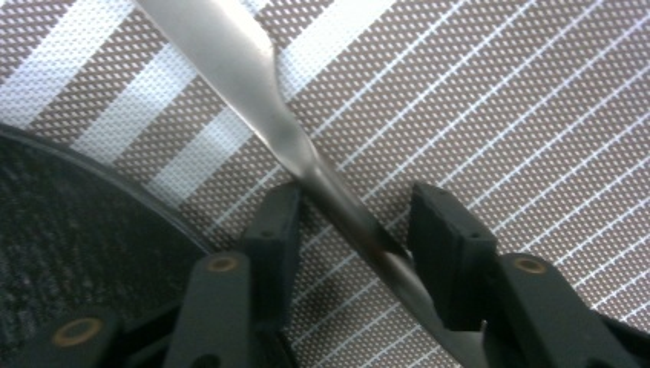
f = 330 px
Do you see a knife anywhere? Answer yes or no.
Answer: Yes.
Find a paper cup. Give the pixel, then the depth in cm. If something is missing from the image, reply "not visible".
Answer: not visible
